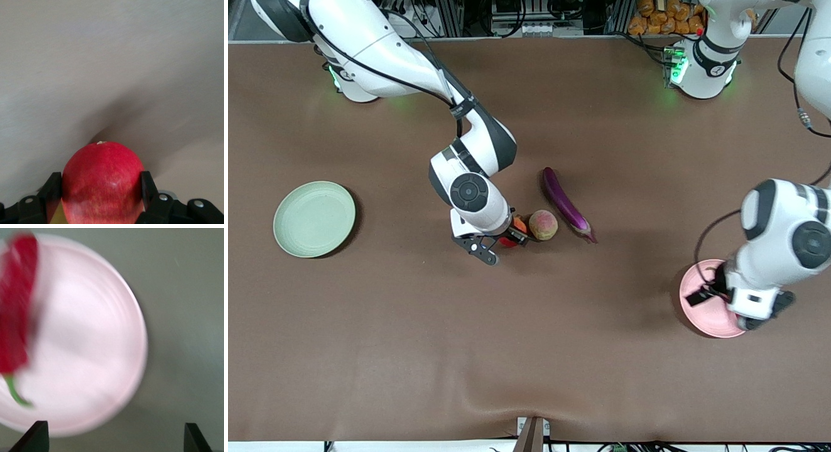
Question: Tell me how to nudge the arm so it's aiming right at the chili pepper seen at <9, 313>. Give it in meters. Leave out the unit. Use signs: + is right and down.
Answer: (-0.094, -0.090)

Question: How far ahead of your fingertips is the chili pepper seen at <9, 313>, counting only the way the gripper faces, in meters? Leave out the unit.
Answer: 0.041

